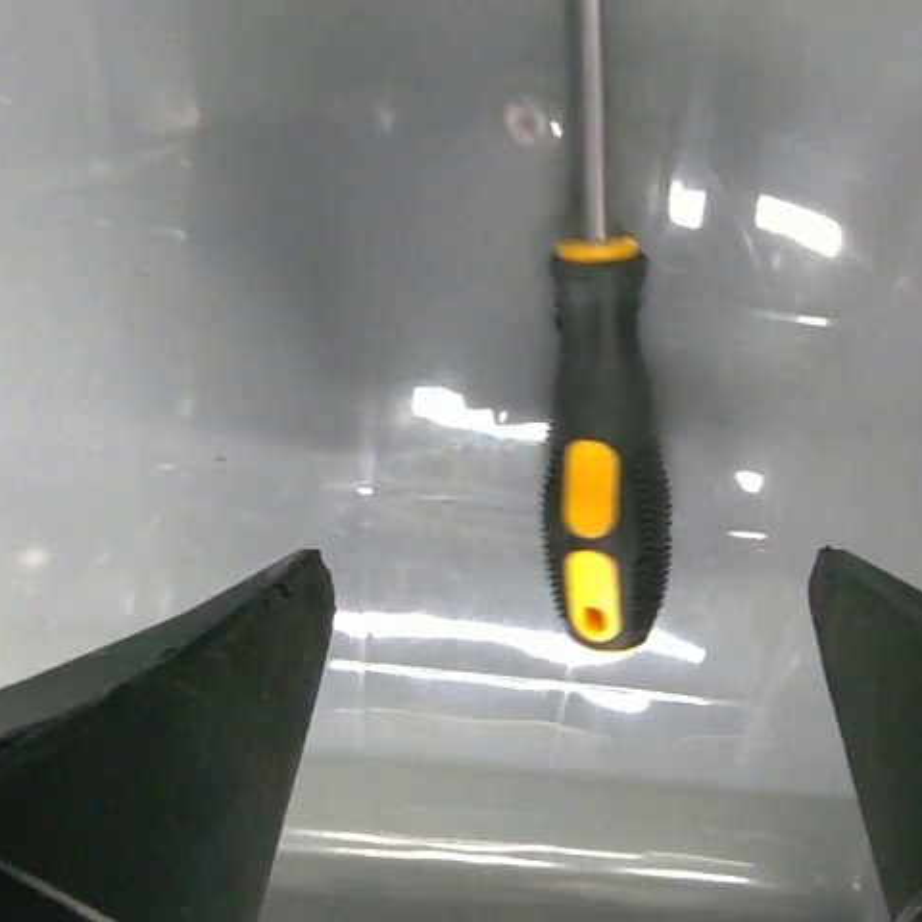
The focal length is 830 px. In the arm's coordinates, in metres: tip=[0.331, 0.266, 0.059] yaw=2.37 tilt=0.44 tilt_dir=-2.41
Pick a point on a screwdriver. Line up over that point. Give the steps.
Screwdriver: at (606, 504)
Spot straight below the gripper: (572, 512)
Offset right in the image ≈ 0.006 m
Offset up in the image ≈ 0.002 m
Image right, in the arm's axes = (cos(yaw), sin(yaw)) = (cos(2.37), sin(2.37)) = (-0.717, 0.697)
Image up, in the arm's axes = (-sin(yaw), cos(yaw)) = (-0.697, -0.717)
Move = offset right · image right + offset up · image up = 0.006 · (-0.717, 0.697) + 0.002 · (-0.697, -0.717) = (-0.006, 0.003) m
Goal = tip + move = (0.331, 0.266) + (-0.006, 0.003) = (0.325, 0.269) m
Length of the move = √((-0.006)² + 0.003²) = 0.007 m
Lined up before the move (within 0.02 m)? 0.007 < 0.02, so yes
